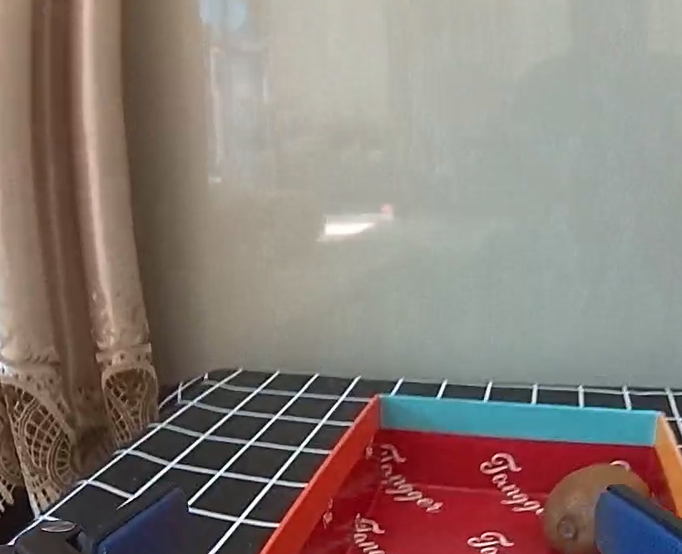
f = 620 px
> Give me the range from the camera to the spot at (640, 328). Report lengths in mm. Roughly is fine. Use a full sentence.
The spot at (640, 328) has a depth from the camera of 501 mm.
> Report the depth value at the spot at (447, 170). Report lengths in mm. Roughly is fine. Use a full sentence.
Relative to the camera, the spot at (447, 170) sits at a depth of 535 mm.
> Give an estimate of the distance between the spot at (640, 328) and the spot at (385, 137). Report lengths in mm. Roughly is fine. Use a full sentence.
The spot at (640, 328) and the spot at (385, 137) sit about 284 mm from each other.
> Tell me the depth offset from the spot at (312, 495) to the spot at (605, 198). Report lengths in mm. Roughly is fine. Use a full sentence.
Seen from the camera, the spot at (605, 198) lies further off than the spot at (312, 495) by about 241 mm.
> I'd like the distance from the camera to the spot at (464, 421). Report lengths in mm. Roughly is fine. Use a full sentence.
In this image, the depth of the spot at (464, 421) is roughly 336 mm.
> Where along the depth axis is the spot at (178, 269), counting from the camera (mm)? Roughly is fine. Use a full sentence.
The camera's distance to the spot at (178, 269) comes out to 639 mm.
